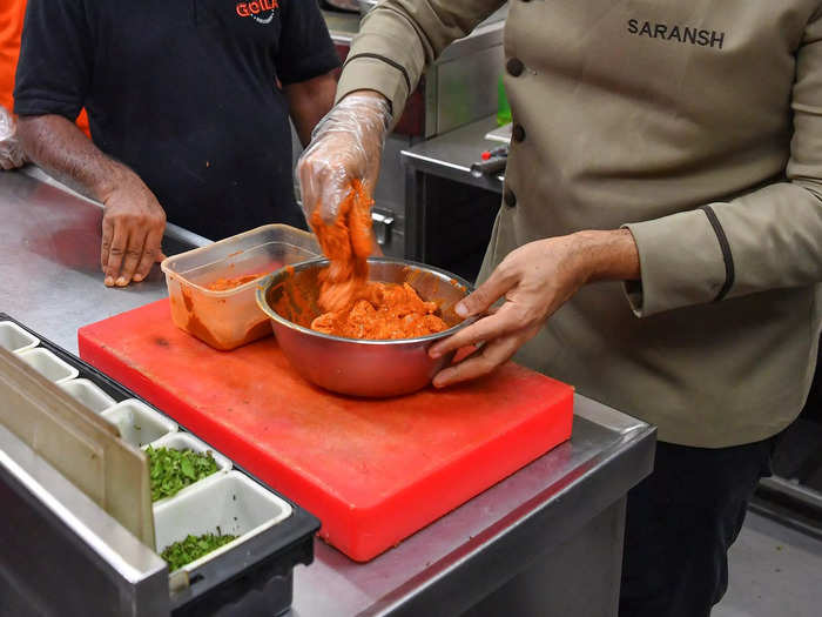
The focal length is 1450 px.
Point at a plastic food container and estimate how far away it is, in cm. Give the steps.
Pixel: (223, 268)
Endpoints: (175, 324), (301, 230)
Size in the image = √((301 − 175)² + (324 − 230)²) = 157 px
Real size ≈ 19.2 cm
Distance from the camera = focal length × real size / size in the image = 1450 × 19.2 / 157 = 177.3 cm
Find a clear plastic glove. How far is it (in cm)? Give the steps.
Pixel: (343, 153)
Endpoints: (307, 219), (376, 93)
Size in the image = √((376 − 307)² + (219 − 93)²) = 144 px
Real size ≈ 17.6 cm
Distance from the camera = focal length × real size / size in the image = 1450 × 17.6 / 144 = 177.2 cm
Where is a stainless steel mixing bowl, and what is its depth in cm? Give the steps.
Pixel: (358, 354)
Endpoints: (271, 321), (464, 326)
Size in the image = √((464 − 271)² + (326 − 321)²) = 193 px
Real size ≈ 21.2 cm
Distance from the camera = focal length × real size / size in the image = 1450 × 21.2 / 193 = 159.3 cm
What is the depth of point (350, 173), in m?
1.742
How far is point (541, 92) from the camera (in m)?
1.860
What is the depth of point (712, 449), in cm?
187.6
